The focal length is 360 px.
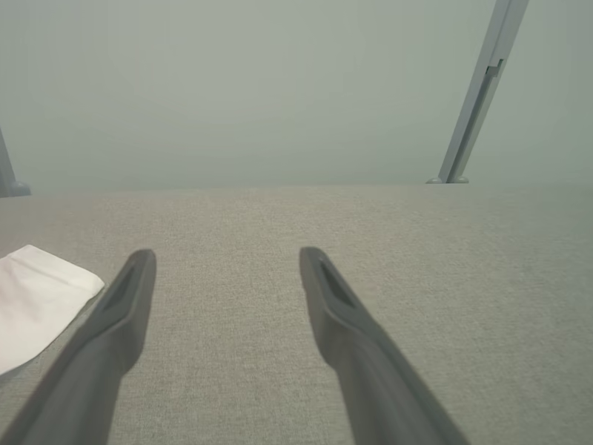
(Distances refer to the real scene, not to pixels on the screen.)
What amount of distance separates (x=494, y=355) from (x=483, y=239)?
0.17 metres

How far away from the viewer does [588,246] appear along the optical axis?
44.2cm

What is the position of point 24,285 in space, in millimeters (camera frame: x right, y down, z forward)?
(-212, 50, 253)

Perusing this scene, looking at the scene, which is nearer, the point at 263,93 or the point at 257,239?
the point at 257,239

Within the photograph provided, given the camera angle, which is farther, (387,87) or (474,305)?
(387,87)

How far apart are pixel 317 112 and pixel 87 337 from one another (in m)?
0.76

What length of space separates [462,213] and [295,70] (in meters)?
0.43

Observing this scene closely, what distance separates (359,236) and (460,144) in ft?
2.07

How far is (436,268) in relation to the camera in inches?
14.31

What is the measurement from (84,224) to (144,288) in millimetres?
346

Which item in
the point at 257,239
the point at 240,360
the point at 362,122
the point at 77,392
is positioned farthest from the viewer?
the point at 362,122

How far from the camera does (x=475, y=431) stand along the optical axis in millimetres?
234

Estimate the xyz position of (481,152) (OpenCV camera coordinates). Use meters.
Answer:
(0.431, -0.165, 0.937)

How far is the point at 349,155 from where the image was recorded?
2.808ft

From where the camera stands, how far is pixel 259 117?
75.8 cm

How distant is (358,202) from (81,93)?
1.837 feet

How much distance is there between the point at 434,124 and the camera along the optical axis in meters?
0.86

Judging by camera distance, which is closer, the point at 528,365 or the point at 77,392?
the point at 77,392

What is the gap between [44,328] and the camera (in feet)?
0.78

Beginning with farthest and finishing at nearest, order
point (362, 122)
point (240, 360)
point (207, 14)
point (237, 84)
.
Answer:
point (362, 122)
point (237, 84)
point (207, 14)
point (240, 360)

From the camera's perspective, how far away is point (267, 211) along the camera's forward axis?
0.44 metres

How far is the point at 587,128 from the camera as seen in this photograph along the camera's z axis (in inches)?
38.13

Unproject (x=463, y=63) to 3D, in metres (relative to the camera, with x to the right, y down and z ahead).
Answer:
(0.337, -0.324, 0.805)
